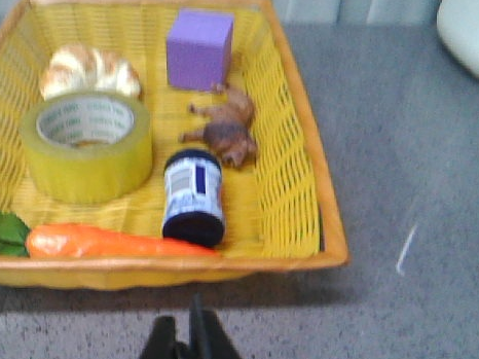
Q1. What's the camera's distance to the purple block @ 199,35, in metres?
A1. 0.509 m

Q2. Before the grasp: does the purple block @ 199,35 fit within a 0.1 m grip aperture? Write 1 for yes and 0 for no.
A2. 1

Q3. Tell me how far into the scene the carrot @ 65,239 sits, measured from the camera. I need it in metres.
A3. 0.349 m

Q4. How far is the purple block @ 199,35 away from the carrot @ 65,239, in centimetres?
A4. 27.2 cm

